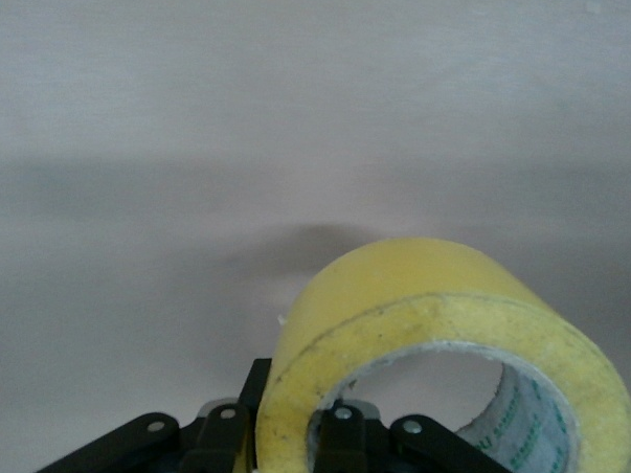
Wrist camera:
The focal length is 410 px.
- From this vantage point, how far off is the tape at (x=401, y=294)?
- 10.8cm
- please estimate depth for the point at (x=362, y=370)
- 11.0cm
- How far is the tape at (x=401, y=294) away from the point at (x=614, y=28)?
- 19.3cm
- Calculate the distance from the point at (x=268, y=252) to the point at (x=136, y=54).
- 11.7cm
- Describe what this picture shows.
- A black gripper is holding a roll of yellowish tape in front of a plain grey surface.
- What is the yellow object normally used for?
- It is normally used for sticking things together or sealing packages.
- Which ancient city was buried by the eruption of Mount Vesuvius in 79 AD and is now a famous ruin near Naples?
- Pompeii
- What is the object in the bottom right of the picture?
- It is a roll of yellowish packing tape.
